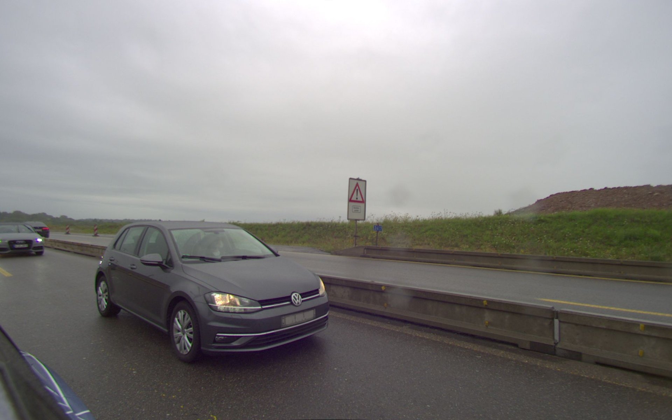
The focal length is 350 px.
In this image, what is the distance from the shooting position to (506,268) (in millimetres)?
10847

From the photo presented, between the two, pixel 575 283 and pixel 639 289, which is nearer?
pixel 639 289

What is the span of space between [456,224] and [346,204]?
852 centimetres

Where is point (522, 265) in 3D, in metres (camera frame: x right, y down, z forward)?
(5.84, 1.69, 10.65)

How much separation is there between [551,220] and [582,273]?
31.0ft

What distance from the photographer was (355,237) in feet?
82.9

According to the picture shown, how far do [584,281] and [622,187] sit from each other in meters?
23.3

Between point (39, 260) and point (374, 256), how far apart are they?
13.6 metres

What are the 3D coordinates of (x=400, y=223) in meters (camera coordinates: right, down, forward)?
(5.49, 1.13, 27.47)

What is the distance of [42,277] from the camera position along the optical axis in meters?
9.18

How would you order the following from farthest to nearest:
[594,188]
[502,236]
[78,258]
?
[594,188], [502,236], [78,258]

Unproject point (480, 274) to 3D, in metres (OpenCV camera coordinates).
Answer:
(4.27, 1.82, 9.94)

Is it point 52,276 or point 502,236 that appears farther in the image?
point 502,236

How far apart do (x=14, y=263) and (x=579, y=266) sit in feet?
62.3

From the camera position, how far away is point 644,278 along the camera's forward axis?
8737 millimetres

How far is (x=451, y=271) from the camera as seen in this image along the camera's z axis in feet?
34.0

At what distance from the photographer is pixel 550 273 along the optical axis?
33.0 feet

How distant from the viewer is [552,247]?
15843mm

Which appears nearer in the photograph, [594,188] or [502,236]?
[502,236]

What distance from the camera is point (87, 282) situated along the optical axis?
8.43m

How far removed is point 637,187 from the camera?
25981 millimetres

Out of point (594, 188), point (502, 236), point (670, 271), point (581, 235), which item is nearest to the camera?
point (670, 271)

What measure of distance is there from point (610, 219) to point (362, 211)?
1164 centimetres
